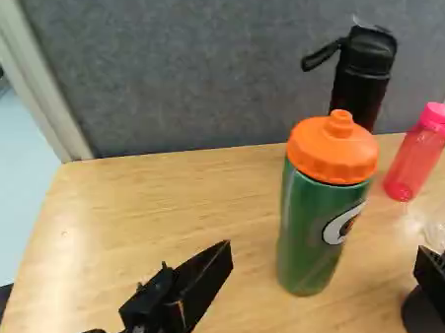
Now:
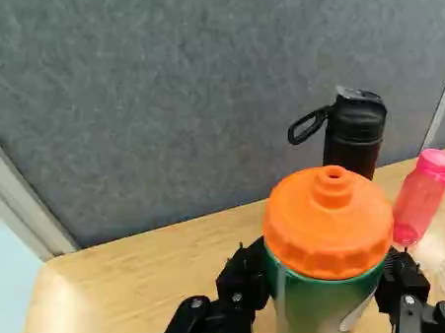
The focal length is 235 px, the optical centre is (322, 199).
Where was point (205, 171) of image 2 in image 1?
[219, 103]
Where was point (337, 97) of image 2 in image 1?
[352, 28]
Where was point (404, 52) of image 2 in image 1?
[426, 13]
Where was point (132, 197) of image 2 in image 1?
[149, 116]
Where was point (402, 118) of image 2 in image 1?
[416, 86]
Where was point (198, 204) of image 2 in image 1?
[209, 136]
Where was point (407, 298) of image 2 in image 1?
moved
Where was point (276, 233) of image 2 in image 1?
moved
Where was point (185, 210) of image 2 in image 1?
[196, 140]
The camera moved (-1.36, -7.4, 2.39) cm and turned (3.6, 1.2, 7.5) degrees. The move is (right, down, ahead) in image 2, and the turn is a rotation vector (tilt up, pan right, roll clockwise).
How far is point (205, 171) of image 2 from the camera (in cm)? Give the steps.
In image 1: (219, 103)
Lens distortion: small
Corrected for the turn = (219, 103) rotated by (-3.6, -1.2, -7.5) degrees = (205, 133)
Parallax in y = 133 − 171 = -38 px
Pixels from centre = 133 − 199 = -66 px
Depth = (focal length × move down − pixels from centre × move ahead) ÷ parallax = (235 × (-7.4) − (-66) × 2.39) ÷ (-38) = (-1739 − (-157.74)) ÷ (-38) = -1581.26 ÷ (-38) = 41.6 cm
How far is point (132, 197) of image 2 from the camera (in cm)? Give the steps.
In image 1: (149, 116)
Lens distortion: small
Corrected for the turn = (149, 116) rotated by (-3.6, -1.2, -7.5) degrees = (136, 154)
Parallax in y = 154 − 197 = -43 px
Pixels from centre = 154 − 199 = -45 px
Depth = (focal length × move down − pixels from centre × move ahead) ÷ parallax = (235 × (-7.4) − (-45) × 2.39) ÷ (-43) = (-1739 − (-107.55)) ÷ (-43) = -1631.45 ÷ (-43) = 37.9 cm
